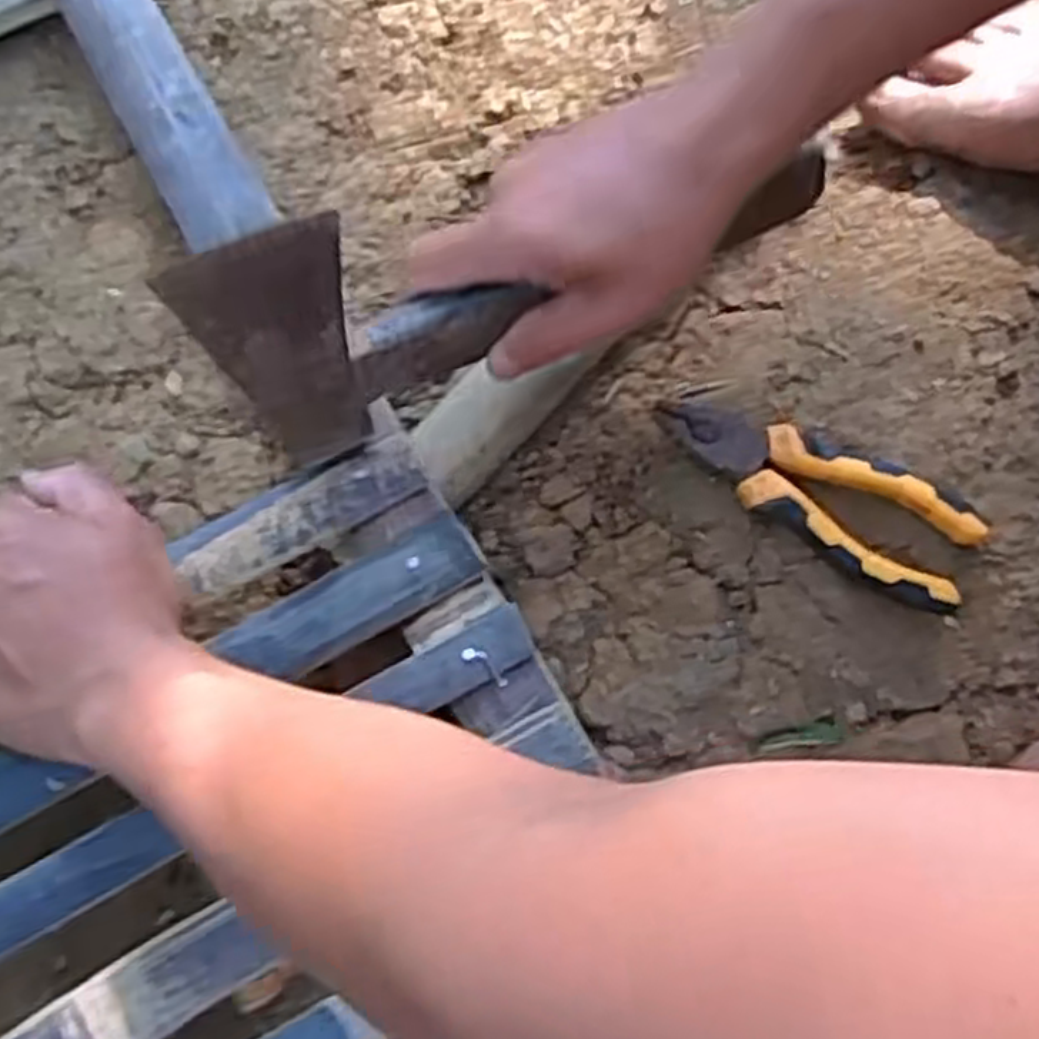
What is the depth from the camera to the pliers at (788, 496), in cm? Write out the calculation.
Edge pixels: (670, 400), (974, 551)
True size parallel to the image plane ≈ 15.3 cm
Size in pixels = √((974 − 670)² + (551 − 400)²) = 339 px
Focal length ≈ 1110 px
Depth = focal length × true size / size in pixels = 1110 × 15.3 / 339 = 50.1 cm
